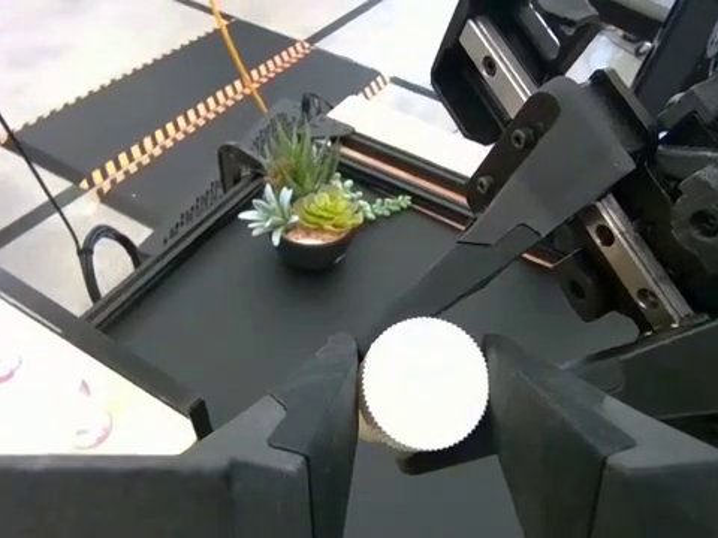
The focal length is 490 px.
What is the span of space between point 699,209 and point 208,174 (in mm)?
1926

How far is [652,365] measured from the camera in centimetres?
10.4

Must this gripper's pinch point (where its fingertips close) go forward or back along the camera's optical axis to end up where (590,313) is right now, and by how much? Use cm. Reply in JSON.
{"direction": "forward", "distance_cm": 3.8}

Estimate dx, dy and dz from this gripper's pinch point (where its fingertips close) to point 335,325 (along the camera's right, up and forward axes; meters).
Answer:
(-0.037, -0.037, 0.387)

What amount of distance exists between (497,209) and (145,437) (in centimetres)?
23.6

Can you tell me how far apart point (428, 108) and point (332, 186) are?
6.493 ft

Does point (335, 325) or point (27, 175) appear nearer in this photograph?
point (335, 325)

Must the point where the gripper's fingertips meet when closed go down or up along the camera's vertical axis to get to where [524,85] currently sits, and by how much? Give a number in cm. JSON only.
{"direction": "up", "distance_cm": 7.4}

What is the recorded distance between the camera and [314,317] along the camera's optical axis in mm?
500

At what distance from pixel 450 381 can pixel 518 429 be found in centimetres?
1.7

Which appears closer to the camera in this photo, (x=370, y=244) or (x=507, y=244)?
(x=507, y=244)

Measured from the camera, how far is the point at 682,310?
121 mm

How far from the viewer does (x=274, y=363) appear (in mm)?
463

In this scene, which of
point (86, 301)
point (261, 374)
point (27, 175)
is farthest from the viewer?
point (27, 175)

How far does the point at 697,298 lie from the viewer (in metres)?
0.120

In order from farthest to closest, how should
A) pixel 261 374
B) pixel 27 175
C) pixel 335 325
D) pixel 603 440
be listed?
pixel 27 175, pixel 335 325, pixel 261 374, pixel 603 440

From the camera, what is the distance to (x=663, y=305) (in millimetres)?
121

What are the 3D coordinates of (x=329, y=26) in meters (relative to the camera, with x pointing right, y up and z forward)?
(-0.167, 1.406, 2.811)

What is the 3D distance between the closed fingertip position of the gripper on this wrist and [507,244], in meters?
0.033

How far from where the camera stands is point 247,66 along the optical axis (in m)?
2.428

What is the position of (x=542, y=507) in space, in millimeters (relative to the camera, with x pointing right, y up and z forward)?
(29, -37, 74)

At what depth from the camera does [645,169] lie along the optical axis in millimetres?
120

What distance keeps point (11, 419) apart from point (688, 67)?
0.554 m

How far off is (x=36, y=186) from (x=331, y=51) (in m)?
1.576

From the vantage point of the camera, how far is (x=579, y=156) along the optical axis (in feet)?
0.357

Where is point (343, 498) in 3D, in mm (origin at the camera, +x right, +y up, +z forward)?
(-3, -40, 85)

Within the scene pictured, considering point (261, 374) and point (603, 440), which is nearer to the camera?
point (603, 440)
